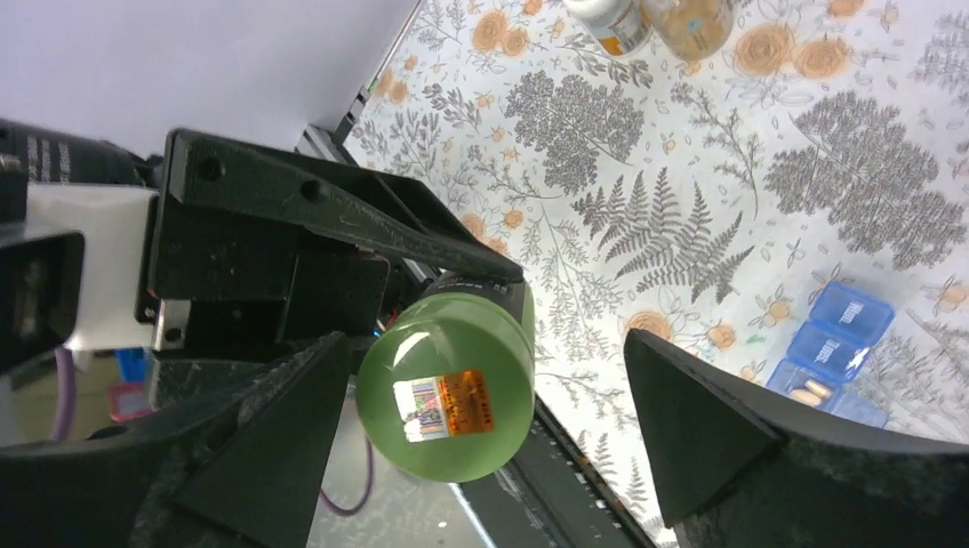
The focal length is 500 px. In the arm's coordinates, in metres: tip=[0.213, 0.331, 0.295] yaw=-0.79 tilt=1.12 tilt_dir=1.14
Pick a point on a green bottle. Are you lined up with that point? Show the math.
Green bottle: pixel (446, 379)
Going straight down, the gripper lands at: (486, 340)
Gap right in the picture ≈ 0.001 m
Gap up in the picture ≈ -0.011 m
Picture right, in the arm's axes = (cos(yaw), sin(yaw)) = (cos(-0.79), sin(-0.79)) = (0.704, -0.710)
Picture up, in the arm's axes = (-sin(yaw), cos(yaw)) = (0.710, 0.704)
Move = gap right × picture right + gap up × picture up = 0.001 × (0.704, -0.710) + (-0.011) × (0.710, 0.704) = (-0.007, -0.008) m
New position = tip + move = (0.213, 0.331) + (-0.007, -0.008) = (0.206, 0.323) m
Distance to move = √((-0.007)² + (-0.008)²) = 0.011 m
Lined up (within 0.02 m)? 0.011 < 0.02, so yes
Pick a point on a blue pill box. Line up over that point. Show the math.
Blue pill box: pixel (849, 313)
Going straight down, the gripper lands at: (486, 340)
Gap right in the picture ≈ 0.087 m
Gap up in the picture ≈ 0.015 m
Picture right, in the arm's axes = (cos(yaw), sin(yaw)) = (cos(-0.79), sin(-0.79)) = (0.704, -0.710)
Picture up, in the arm's axes = (-sin(yaw), cos(yaw)) = (0.710, 0.704)
Move = gap right × picture right + gap up × picture up = 0.087 × (0.704, -0.710) + 0.015 × (0.710, 0.704) = (0.072, -0.051) m
New position = tip + move = (0.213, 0.331) + (0.072, -0.051) = (0.285, 0.280) m
Distance to move = √(0.072² + (-0.051)²) = 0.088 m
Lined up to begin with (within 0.02 m)? 0.088 ≥ 0.02, so no
